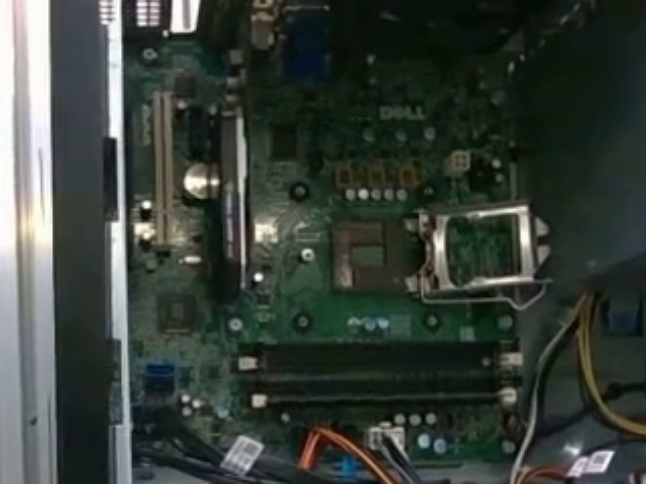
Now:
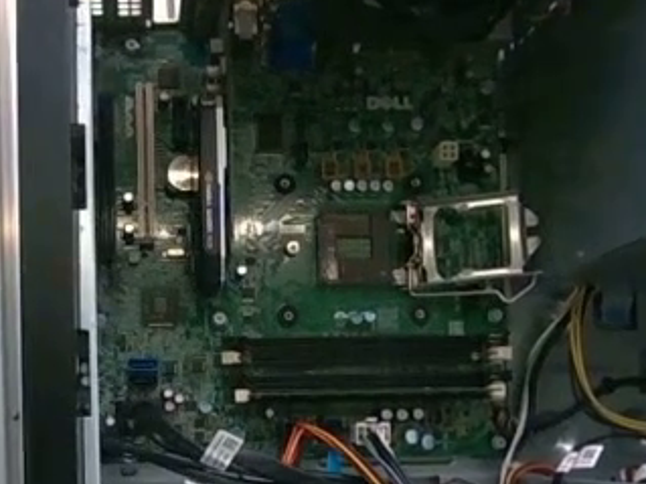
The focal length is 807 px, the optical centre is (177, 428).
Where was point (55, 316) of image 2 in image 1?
[85, 322]
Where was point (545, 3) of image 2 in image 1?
[557, 17]
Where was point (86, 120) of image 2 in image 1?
[117, 132]
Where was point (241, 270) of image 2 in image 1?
[258, 277]
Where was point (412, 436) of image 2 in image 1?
[424, 440]
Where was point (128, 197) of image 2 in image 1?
[146, 205]
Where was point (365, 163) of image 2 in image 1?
[379, 171]
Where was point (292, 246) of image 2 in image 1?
[307, 253]
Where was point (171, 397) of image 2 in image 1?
[188, 403]
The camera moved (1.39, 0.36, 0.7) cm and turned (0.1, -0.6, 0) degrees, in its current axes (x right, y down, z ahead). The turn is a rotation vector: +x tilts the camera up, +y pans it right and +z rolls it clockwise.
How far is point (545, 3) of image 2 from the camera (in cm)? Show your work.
In image 1: (557, 17)
Lens distortion: too large to triangulate
Depth ≈ 40.7 cm
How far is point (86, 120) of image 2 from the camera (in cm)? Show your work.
In image 1: (117, 132)
Lens distortion: small
Corrected for the turn = (117, 132) rotated by (-0.1, 0.6, 0) degrees = (126, 134)
Disparity in x = 126 − 86 = 40 px
Pixels from centre = 126 − 177 = -51 px
Depth = (focal length × move right − pixels from centre × move ahead) / disparity = (807 × 1.39 − (-51) × 0.7) / 40 = (1121.73 − (-35.7)) / 40 = 1157.43 / 40 = 28.9 cm
